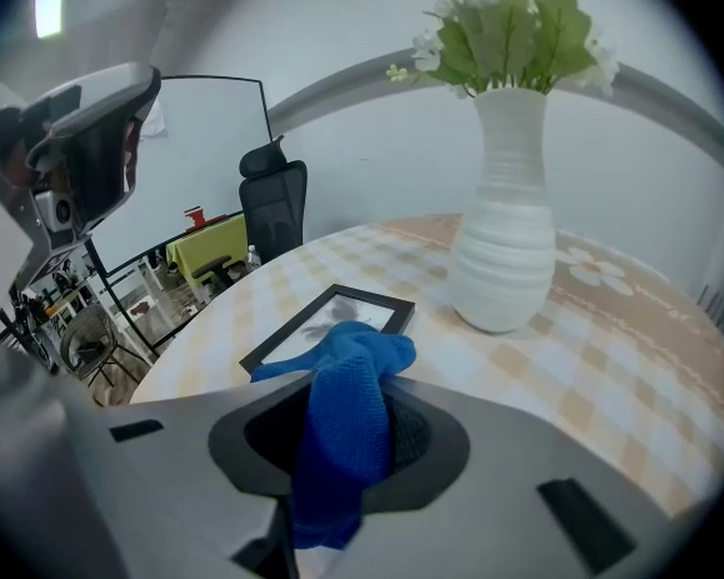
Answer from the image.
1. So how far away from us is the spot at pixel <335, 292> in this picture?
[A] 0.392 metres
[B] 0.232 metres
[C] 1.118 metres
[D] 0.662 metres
B
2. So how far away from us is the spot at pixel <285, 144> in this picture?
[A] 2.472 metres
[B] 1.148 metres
B
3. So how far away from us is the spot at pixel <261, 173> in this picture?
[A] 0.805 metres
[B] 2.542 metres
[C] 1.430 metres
A
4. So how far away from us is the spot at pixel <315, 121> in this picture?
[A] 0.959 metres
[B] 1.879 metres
A
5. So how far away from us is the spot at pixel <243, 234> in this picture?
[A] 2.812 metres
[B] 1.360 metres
B
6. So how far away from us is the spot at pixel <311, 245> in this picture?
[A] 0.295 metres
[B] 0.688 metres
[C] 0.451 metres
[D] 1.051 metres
C
